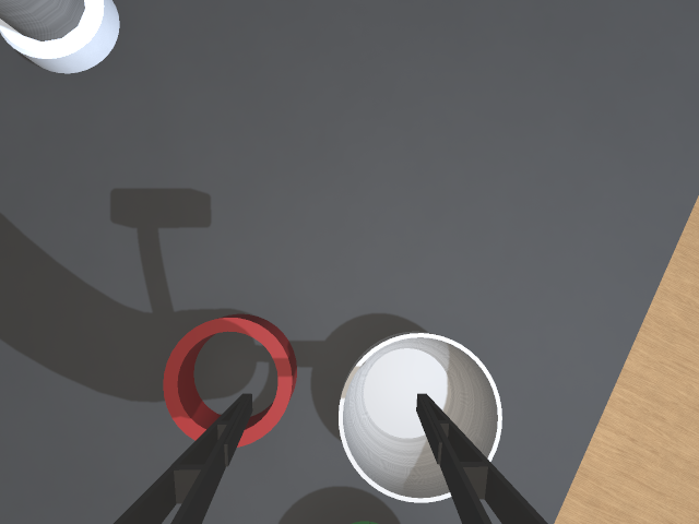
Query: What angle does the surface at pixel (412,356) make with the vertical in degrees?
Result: 90°
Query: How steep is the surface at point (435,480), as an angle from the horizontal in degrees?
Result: 80°
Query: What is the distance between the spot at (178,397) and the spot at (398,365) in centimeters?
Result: 17 centimeters
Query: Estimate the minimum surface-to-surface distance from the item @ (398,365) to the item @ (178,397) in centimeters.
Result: 4 centimeters
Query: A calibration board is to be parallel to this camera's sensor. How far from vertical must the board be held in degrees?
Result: 86°
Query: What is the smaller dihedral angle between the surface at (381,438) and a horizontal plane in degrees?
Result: 50°
